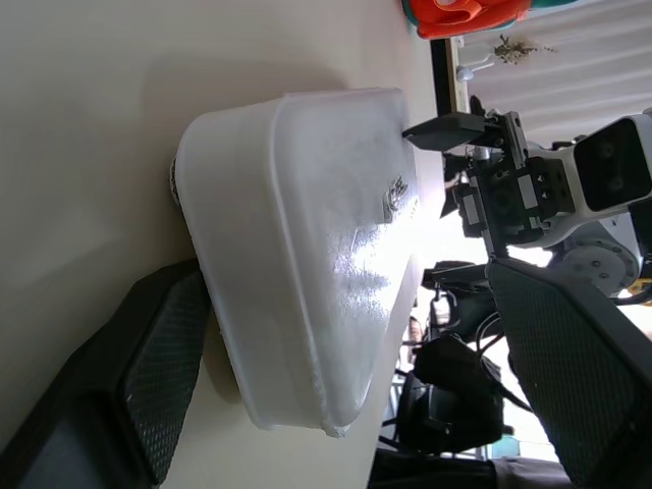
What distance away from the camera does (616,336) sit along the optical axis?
0.201 ft

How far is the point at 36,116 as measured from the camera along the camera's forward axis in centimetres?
6.5

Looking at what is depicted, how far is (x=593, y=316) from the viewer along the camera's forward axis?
0.211 feet

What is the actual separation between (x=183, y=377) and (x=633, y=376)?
73 mm

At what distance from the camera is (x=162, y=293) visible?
0.227 ft

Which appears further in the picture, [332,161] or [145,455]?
[332,161]

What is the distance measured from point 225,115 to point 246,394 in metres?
0.061

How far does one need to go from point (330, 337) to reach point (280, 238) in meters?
0.024

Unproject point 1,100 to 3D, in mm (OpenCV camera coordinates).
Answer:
(-49, -22, 60)

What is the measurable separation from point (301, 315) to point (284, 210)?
0.069 ft

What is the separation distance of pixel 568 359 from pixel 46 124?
9.7 centimetres

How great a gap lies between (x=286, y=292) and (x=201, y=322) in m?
0.019

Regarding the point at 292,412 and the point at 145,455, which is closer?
the point at 145,455

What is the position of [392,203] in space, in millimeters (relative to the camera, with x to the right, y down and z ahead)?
(26, -17, 158)

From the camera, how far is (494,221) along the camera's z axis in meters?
0.240

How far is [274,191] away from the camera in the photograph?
7.1 centimetres

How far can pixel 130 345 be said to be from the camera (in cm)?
6.1

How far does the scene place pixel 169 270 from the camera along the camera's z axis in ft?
0.259

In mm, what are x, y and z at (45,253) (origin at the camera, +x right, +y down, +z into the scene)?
(-47, 1, 66)

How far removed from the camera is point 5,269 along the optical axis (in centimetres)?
6.1
